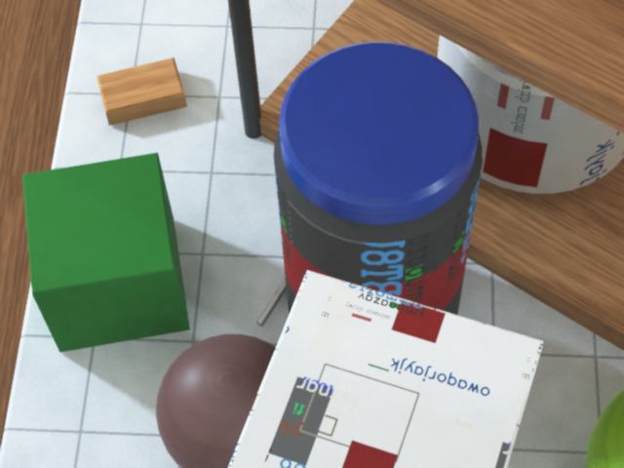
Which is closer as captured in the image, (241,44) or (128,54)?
(241,44)

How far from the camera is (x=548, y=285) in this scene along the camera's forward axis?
52.3 centimetres

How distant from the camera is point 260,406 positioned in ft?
1.07

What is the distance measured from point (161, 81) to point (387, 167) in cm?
20.6

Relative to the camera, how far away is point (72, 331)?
20.19 inches

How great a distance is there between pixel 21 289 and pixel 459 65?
820mm

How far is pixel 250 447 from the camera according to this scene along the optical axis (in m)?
0.32

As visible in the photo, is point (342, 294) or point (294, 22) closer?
point (342, 294)

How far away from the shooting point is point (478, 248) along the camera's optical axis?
53.2cm

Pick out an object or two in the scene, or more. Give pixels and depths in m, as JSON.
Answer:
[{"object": "ball", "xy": [211, 398], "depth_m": 0.456}, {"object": "cube", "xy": [104, 253], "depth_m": 0.489}]

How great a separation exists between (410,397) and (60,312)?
0.689ft

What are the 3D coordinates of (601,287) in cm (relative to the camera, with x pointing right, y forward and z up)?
(11.7, 52.2, -2.1)

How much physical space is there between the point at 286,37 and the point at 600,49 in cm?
21.9

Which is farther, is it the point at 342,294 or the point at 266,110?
the point at 266,110

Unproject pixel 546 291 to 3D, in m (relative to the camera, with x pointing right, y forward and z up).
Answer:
(0.095, 0.524, -0.023)

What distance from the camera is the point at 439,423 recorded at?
32.3 centimetres

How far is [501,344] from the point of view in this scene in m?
0.33

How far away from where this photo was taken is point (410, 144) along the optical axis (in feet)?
1.33
